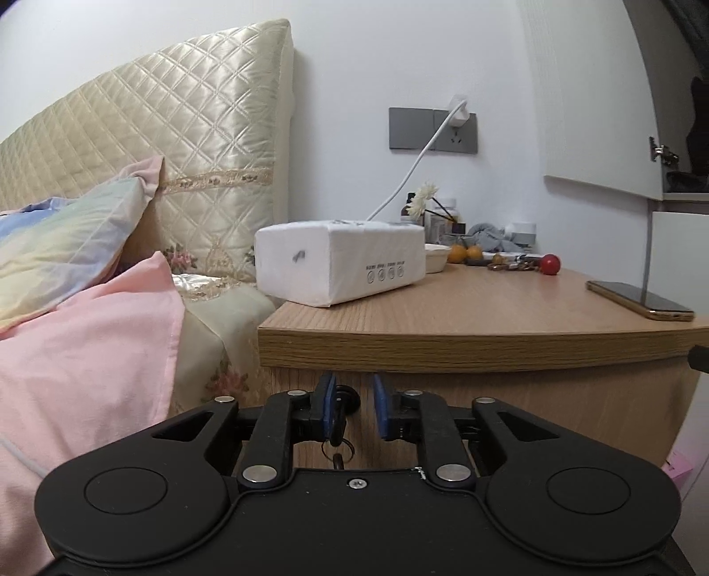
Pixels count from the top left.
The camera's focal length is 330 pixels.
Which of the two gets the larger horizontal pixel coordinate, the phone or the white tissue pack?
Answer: The phone
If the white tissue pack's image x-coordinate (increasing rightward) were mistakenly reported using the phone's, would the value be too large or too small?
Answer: Too large
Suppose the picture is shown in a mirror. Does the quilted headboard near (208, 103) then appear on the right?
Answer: Yes
